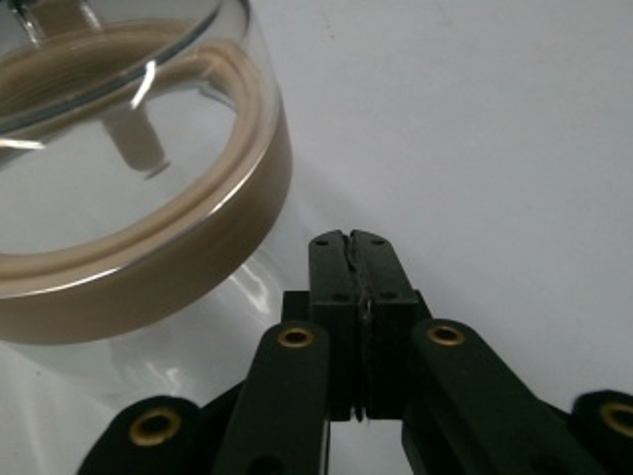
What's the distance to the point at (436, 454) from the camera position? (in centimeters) I'd say 6.5 cm.
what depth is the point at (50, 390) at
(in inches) I'd say 5.8 in.
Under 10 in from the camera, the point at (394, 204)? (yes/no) yes
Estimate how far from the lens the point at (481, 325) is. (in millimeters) Its depth is about 151 mm.
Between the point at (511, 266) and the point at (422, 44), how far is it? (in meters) Estimated: 0.157 m.
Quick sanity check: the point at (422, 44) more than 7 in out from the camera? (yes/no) yes
